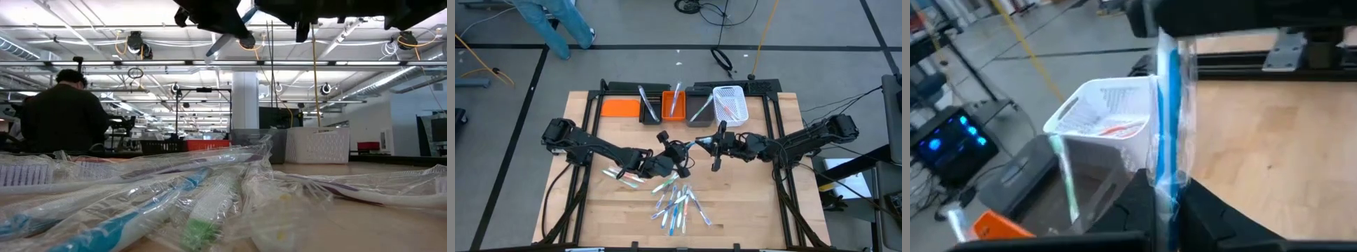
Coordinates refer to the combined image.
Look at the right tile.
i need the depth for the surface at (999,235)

39.6 centimeters

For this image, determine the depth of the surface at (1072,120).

51.3 centimeters

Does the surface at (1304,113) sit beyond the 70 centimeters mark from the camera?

nope

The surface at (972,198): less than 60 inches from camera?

nope

